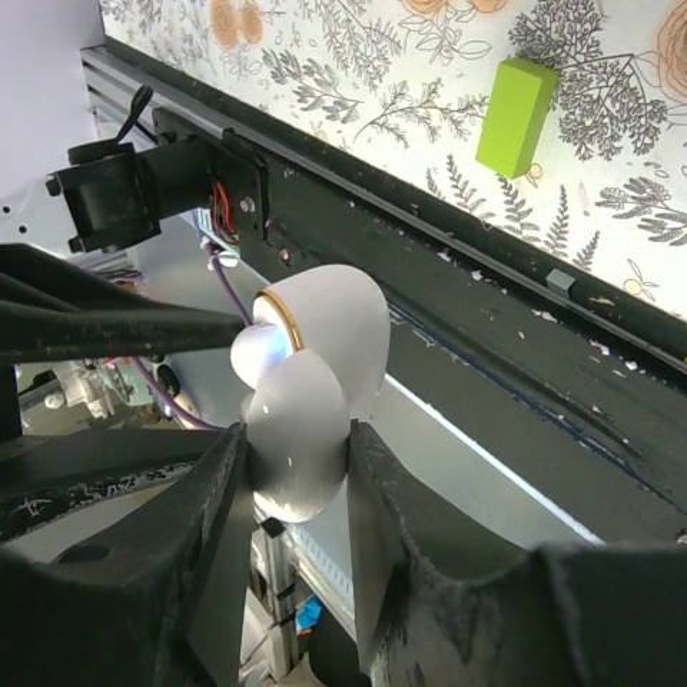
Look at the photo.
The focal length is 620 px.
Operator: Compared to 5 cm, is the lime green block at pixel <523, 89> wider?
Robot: no
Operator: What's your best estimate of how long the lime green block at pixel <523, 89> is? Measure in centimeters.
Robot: approx. 5.1 cm
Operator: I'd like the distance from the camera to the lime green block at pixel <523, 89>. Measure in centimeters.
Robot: approx. 28.0 cm
